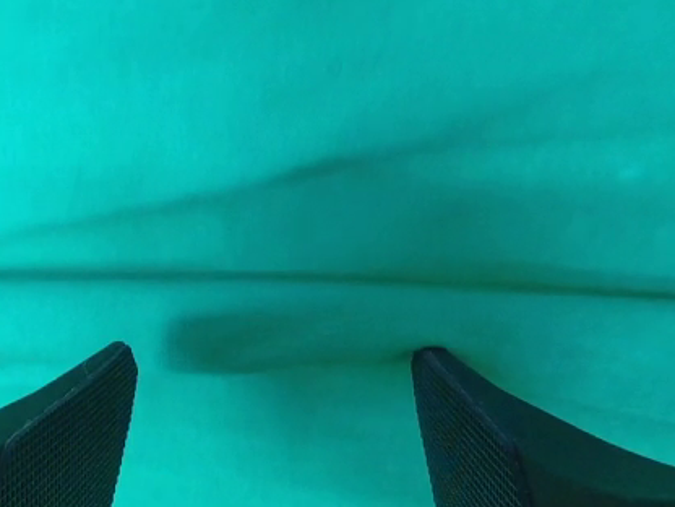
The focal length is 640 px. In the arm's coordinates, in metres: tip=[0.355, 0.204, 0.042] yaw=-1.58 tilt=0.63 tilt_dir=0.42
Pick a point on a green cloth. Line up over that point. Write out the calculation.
Green cloth: at (281, 135)
Spot straight below the gripper: (297, 324)
Gap right in the picture ≈ -0.002 m
Gap up in the picture ≈ 0.049 m
Picture right, in the arm's axes = (cos(yaw), sin(yaw)) = (cos(-1.58), sin(-1.58)) = (-0.009, -1.000)
Picture up, in the arm's axes = (-sin(yaw), cos(yaw)) = (1.000, -0.009)
Move = gap right × picture right + gap up × picture up = -0.002 × (-0.009, -1.000) + 0.049 × (1.000, -0.009) = (0.049, 0.002) m
New position = tip + move = (0.355, 0.204) + (0.049, 0.002) = (0.404, 0.206) m
Length of the move = √(0.049² + 0.002²) = 0.049 m
Lined up already (within 0.02 m)? 0.049 ≥ 0.02, so no
